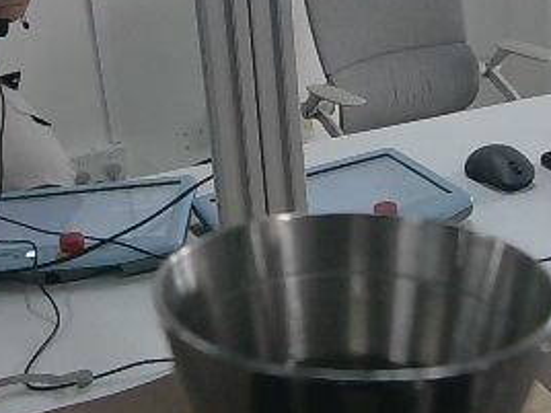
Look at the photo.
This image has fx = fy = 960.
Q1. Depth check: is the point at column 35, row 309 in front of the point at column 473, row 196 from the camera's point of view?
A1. Yes

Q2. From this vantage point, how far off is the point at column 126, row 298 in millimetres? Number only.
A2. 1068

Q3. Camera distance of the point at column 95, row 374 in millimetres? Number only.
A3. 938

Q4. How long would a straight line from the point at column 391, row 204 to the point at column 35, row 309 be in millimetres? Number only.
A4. 415

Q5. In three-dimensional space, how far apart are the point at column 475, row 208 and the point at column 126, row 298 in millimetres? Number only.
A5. 447

